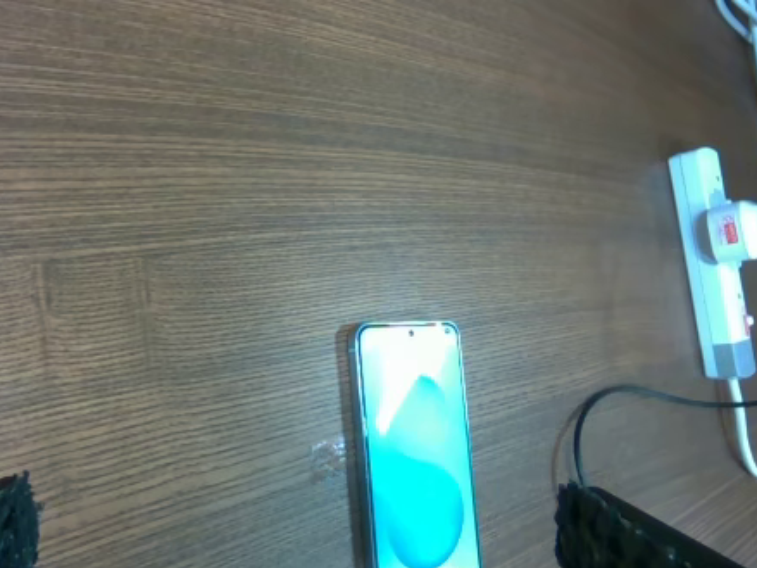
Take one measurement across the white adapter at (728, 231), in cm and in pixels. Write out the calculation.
Actual size ≈ 19.5 cm
Opposite edges: (715, 152), (753, 372)
Apparent size = sqrt((753 - 715)^2 + (372 - 152)^2) = 223 px
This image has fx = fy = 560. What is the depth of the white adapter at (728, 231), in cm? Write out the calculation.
Distance from the camera = focal length * actual size / apparent size = 560 * 19.5 / 223 = 49.0 cm
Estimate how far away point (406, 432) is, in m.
0.269
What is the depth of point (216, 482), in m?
0.222
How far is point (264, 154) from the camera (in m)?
0.256
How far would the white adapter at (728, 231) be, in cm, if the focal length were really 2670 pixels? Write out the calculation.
Distance from the camera = focal length * actual size / apparent size = 2670 * 19.5 / 223 = 233.5 cm
